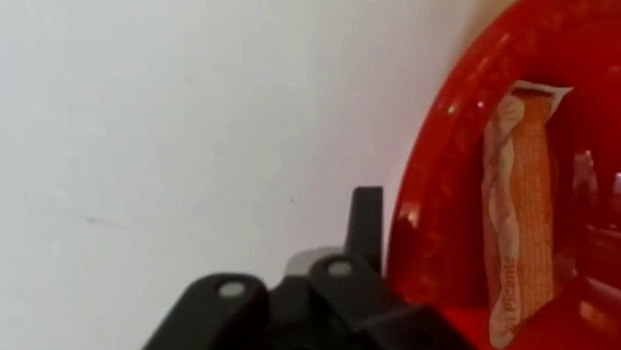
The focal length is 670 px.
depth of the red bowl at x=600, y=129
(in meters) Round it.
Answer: 0.21 m
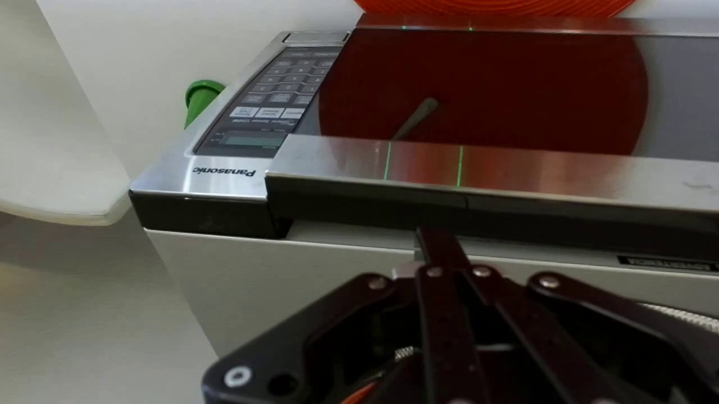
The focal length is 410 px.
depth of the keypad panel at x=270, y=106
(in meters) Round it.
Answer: 0.31 m
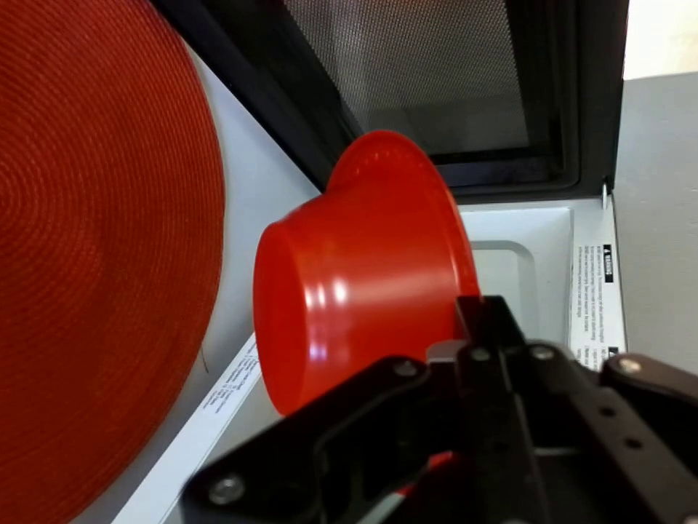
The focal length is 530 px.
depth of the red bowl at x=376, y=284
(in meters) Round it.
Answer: 0.19 m
